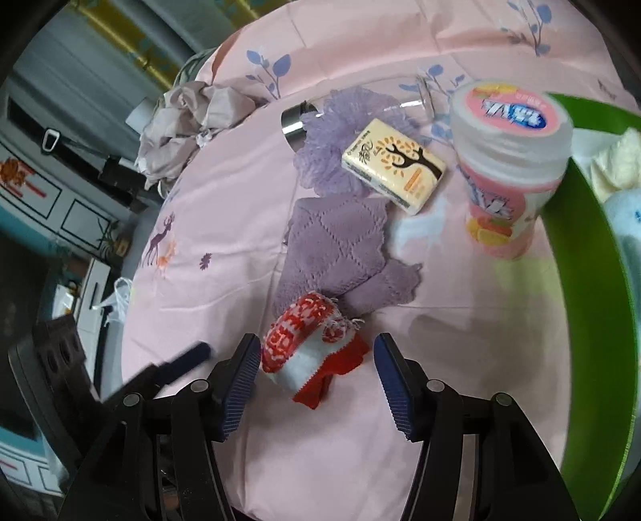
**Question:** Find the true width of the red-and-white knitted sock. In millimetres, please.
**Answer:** Close to 53 millimetres.

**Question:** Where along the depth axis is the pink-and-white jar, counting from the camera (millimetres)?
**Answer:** Around 71 millimetres.

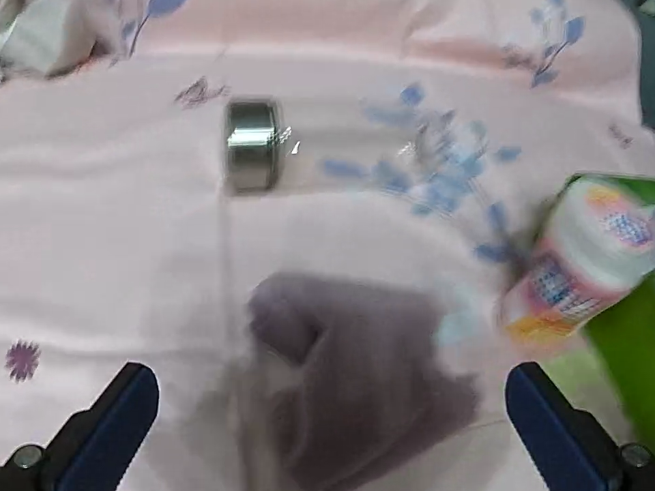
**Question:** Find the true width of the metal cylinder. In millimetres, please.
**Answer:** Close to 35 millimetres.

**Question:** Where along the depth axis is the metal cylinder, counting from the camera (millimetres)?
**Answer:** Around 256 millimetres.

